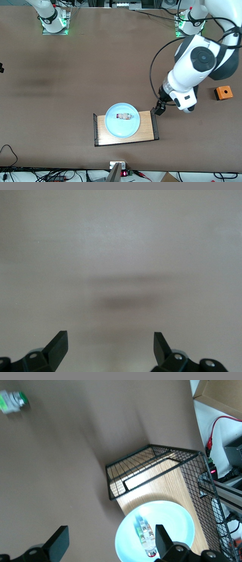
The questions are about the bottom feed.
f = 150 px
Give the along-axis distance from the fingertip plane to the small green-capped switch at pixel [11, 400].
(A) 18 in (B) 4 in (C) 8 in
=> C
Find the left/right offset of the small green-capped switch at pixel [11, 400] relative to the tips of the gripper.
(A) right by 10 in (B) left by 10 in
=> B
